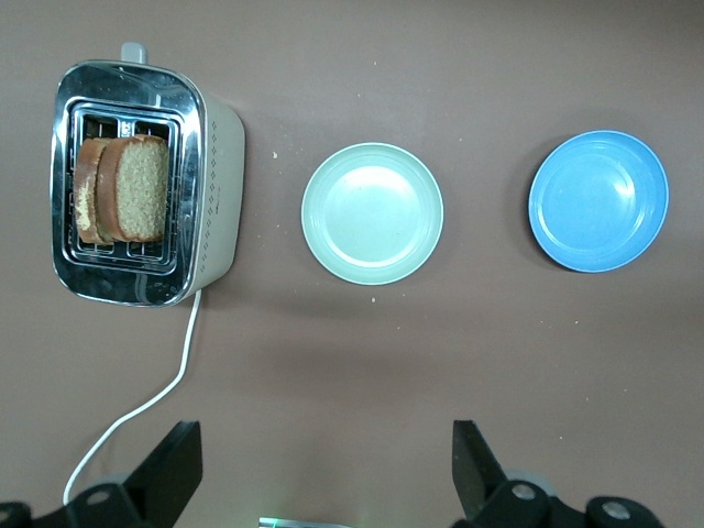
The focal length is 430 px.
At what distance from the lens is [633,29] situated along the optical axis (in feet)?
1.904

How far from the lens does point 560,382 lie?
2.180 feet

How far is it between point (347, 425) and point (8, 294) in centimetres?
55.6

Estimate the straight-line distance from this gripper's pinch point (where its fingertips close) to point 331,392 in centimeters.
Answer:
52.0

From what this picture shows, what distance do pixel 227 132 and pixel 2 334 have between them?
0.492 meters

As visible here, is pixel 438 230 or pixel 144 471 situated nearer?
pixel 144 471

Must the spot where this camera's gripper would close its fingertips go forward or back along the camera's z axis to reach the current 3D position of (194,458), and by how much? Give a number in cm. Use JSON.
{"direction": "back", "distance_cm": 2.0}

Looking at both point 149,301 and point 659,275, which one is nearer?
point 149,301

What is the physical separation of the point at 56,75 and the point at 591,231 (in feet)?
2.591

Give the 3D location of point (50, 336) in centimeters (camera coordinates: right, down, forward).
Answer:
(-47.2, 10.4, 65.1)

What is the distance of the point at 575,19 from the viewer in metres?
0.578

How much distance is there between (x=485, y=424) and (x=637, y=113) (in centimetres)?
51.1

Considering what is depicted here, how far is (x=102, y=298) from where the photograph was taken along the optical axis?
457 mm

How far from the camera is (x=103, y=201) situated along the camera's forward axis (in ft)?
1.294

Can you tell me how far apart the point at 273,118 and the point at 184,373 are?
409mm

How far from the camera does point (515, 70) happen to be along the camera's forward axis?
23.17 inches

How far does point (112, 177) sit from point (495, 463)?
40.2 cm

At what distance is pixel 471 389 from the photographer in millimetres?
666

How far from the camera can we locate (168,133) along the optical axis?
436mm

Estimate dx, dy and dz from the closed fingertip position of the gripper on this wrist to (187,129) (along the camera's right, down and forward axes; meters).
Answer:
(-0.160, -0.203, 0.264)

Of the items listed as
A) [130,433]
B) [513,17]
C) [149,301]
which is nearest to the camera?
[149,301]

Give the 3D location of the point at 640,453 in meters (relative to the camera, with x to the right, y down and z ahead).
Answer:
(0.463, 0.300, 0.686)

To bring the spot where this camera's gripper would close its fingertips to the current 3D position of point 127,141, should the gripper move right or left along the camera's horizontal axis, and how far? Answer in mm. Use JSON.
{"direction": "left", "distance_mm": 206}

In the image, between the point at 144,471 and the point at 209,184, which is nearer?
the point at 144,471

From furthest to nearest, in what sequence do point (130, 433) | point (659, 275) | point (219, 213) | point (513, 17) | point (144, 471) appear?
point (130, 433), point (659, 275), point (513, 17), point (219, 213), point (144, 471)

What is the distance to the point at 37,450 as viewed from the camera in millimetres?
683

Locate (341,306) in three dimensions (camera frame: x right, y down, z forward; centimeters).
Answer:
(-2.1, 5.6, 64.4)
